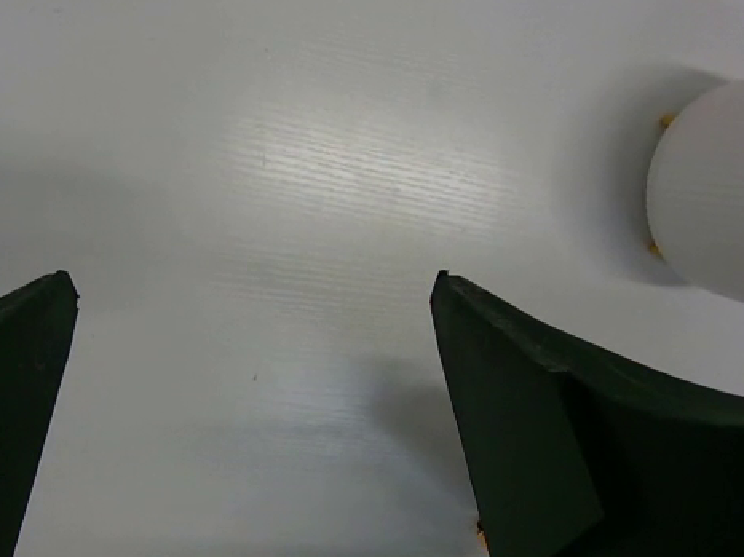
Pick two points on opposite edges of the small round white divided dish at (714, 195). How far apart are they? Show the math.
True size ~ 13.0 cm
Edge pixels: (715, 90), (715, 291)
Size in the image = 291 - 90 = 201 px
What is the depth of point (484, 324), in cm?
11.3
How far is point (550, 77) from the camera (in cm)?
40.3
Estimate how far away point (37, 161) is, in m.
0.338
